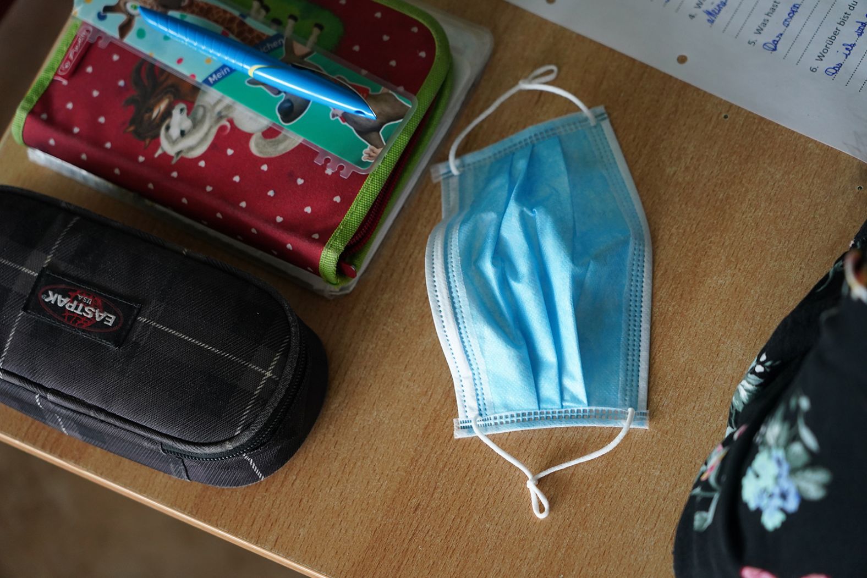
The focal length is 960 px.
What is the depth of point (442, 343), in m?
0.498
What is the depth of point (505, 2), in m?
0.534
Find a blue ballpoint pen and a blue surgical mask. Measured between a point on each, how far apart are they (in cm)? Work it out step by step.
Blue ballpoint pen: at (262, 65), depth ≈ 49.5 cm
Blue surgical mask: at (543, 281), depth ≈ 49.7 cm
Difference in the image plane ≈ 18.4 cm
Depth difference = 49.7 - 49.5 = 0.2 cm
Straight-line distance = √(difference in the image plane² + depth difference²) = √(18.4² + 0.2²) = 18.4 cm
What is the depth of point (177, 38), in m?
0.508
